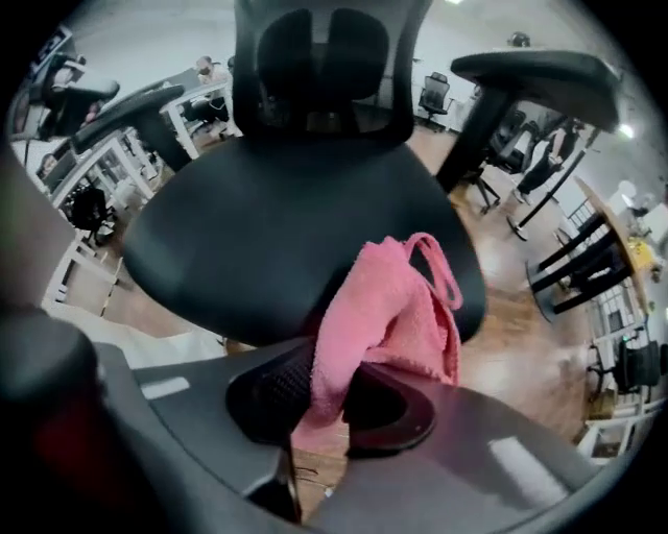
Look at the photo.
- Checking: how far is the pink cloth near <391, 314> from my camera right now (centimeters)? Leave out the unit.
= 9.1
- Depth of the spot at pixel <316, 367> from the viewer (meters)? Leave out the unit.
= 0.080
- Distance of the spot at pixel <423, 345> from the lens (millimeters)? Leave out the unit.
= 85
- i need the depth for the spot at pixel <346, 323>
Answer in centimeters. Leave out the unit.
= 8.5
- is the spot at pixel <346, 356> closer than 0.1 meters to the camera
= yes
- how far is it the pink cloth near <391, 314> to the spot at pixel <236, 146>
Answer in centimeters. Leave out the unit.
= 42.7
